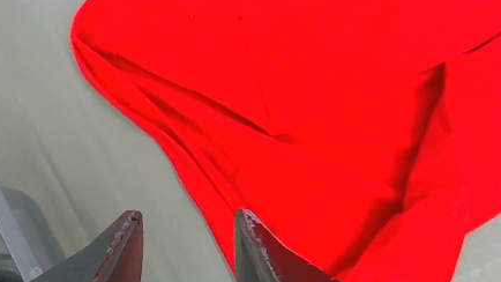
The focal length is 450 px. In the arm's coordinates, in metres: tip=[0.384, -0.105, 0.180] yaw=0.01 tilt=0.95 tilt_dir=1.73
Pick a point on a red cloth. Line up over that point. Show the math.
Red cloth: at (341, 84)
Spot straight below the gripper: (236, 207)
Error right in the image ~ 0.067 m
Error up in the image ~ 0.076 m
Image right, in the arm's axes = (cos(yaw), sin(yaw)) = (cos(0.01), sin(0.01)) = (1.000, 0.010)
Image up, in the arm's axes = (-sin(yaw), cos(yaw)) = (-0.010, 1.000)
Move = error right * image right + error up * image up = 0.067 * (1.000, 0.010) + 0.076 * (-0.010, 1.000) = (0.066, 0.077) m
New position = tip + move = (0.384, -0.105) + (0.066, 0.077) = (0.450, -0.028) m
Length of the move = sqrt(0.066**2 + 0.077**2) = 0.101 m
Lined up before moving (within 0.02 m)? 0.101 >= 0.02, so no
